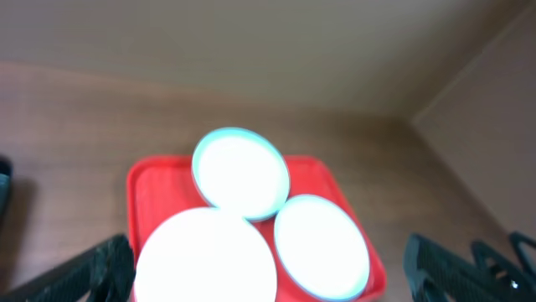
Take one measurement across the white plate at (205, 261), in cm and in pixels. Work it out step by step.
Real size ≈ 18.1 cm
Opposite edges: (141, 254), (271, 254)
Size in the image = 271 − 141 = 130 px
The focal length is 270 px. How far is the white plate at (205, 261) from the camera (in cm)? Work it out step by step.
Depth = focal length × real size ÷ size in the image = 270 × 18.1 ÷ 130 = 37.6 cm
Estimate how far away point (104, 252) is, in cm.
8.0
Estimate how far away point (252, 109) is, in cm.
67.3
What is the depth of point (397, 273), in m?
0.507
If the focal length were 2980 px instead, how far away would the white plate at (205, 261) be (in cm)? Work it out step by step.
Depth = focal length × real size ÷ size in the image = 2980 × 18.1 ÷ 130 = 414.9 cm
